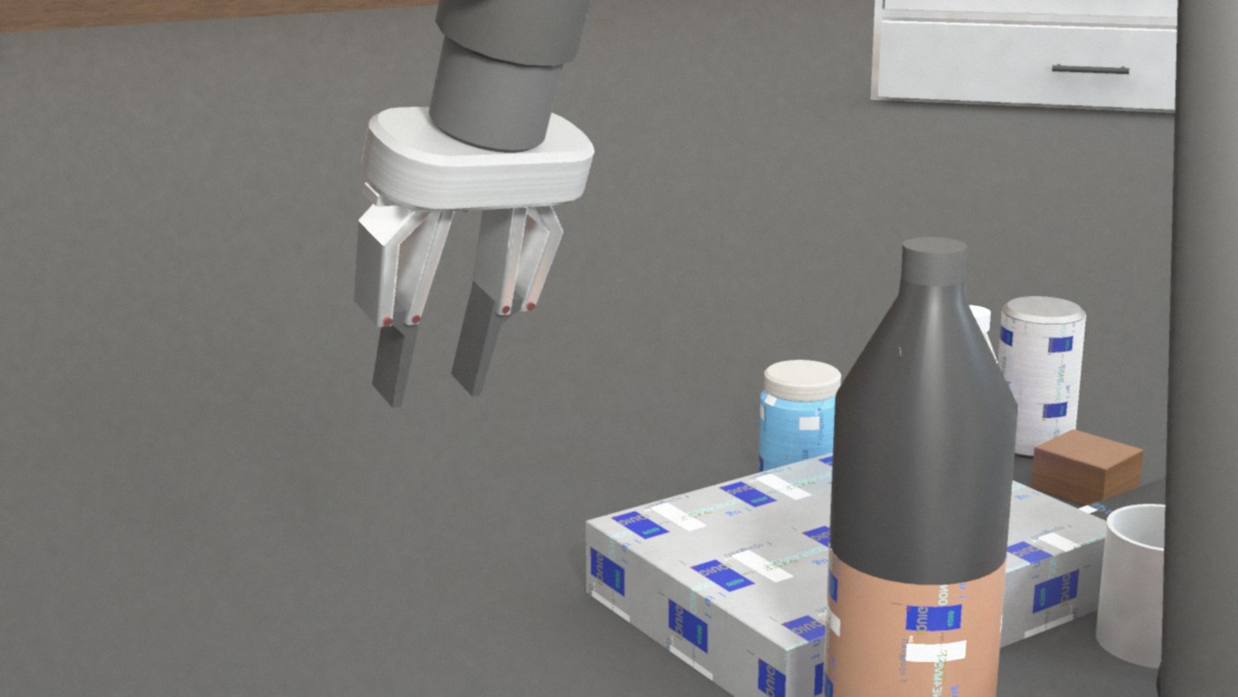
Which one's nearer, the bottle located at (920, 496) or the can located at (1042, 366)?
The bottle.
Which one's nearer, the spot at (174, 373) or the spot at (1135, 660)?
The spot at (1135, 660).
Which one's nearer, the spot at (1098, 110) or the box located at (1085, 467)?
The box located at (1085, 467).
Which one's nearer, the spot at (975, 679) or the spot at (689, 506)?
The spot at (975, 679).
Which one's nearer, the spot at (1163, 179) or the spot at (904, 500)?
The spot at (904, 500).
